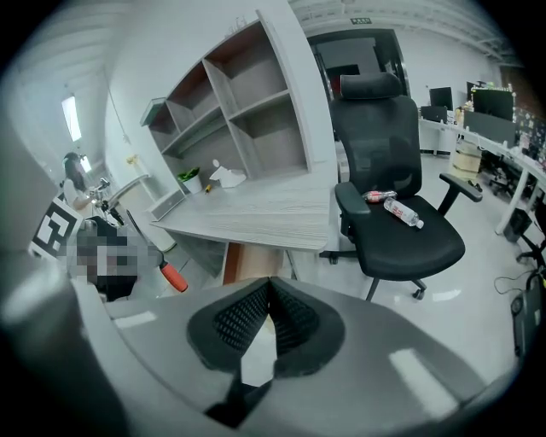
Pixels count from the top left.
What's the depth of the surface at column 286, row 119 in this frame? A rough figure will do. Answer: 46 centimeters.
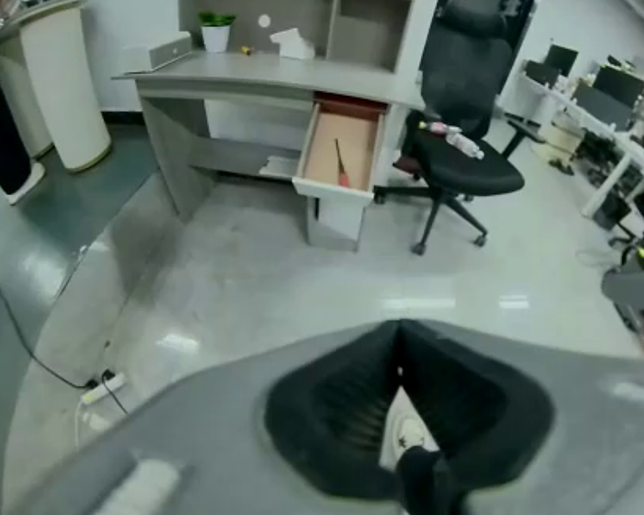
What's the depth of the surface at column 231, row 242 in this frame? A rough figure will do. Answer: 112 centimeters.
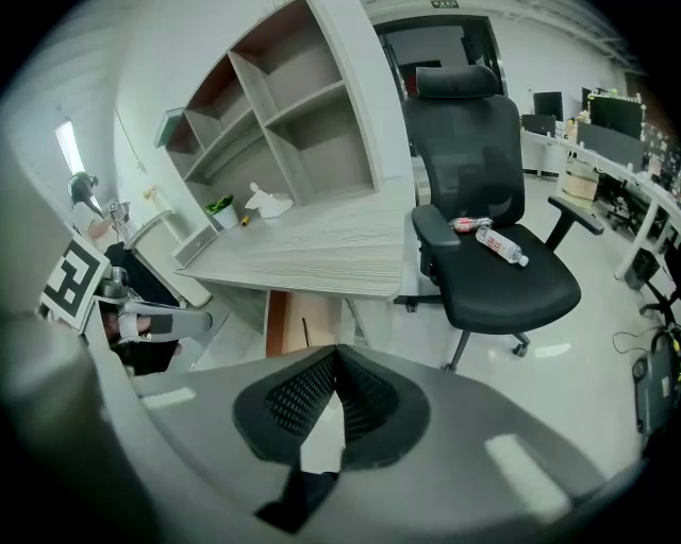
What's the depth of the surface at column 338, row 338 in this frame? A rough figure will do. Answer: 27 centimeters.
